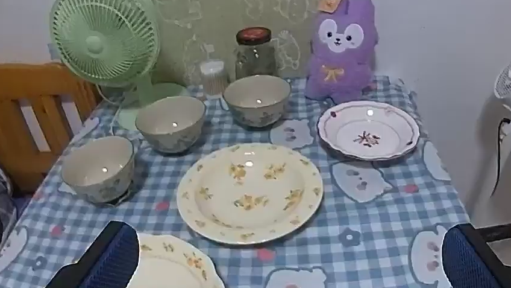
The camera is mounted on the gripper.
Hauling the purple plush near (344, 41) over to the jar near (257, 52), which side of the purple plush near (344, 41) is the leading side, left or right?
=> left
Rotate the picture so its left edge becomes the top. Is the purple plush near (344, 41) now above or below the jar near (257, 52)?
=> below
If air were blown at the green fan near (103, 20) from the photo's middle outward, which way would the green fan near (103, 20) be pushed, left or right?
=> left
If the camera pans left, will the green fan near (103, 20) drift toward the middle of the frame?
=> yes
